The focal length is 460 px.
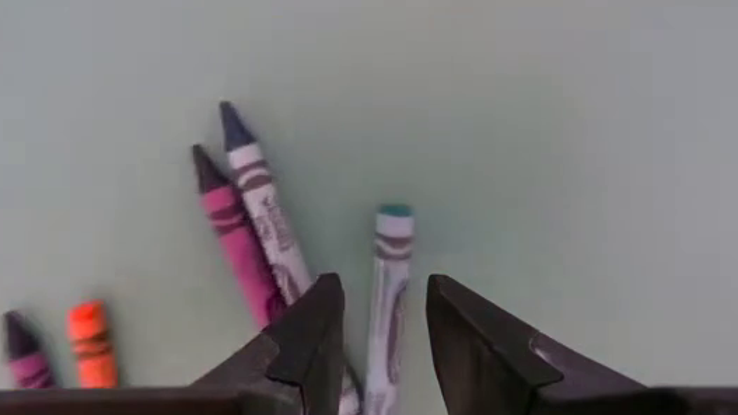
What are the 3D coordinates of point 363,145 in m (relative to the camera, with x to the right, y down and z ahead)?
(-0.002, -0.015, 0.112)

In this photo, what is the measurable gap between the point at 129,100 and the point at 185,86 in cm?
1.5

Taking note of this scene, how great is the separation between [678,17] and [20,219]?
0.560ft

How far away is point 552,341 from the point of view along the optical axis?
0.072 m

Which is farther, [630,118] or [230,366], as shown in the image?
[630,118]

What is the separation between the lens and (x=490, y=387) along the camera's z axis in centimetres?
7.0

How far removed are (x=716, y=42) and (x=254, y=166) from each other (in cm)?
11.2

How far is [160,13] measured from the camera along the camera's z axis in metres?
0.109

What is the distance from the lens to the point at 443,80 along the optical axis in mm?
111

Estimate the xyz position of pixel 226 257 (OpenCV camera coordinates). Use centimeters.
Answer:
(-3.7, 1.3, 11.4)

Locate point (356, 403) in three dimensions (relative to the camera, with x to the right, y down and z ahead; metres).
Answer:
(-0.003, 0.051, 0.117)

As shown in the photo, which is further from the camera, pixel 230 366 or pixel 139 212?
pixel 139 212

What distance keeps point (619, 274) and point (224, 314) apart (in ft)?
0.329

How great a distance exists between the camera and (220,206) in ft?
0.364

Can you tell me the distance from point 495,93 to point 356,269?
0.054 metres

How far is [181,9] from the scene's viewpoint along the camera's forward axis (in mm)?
109

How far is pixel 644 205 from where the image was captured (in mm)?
113

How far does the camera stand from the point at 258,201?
110 millimetres

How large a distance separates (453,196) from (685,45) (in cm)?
6.3

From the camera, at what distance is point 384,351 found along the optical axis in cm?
11.1

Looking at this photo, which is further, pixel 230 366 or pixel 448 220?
pixel 448 220
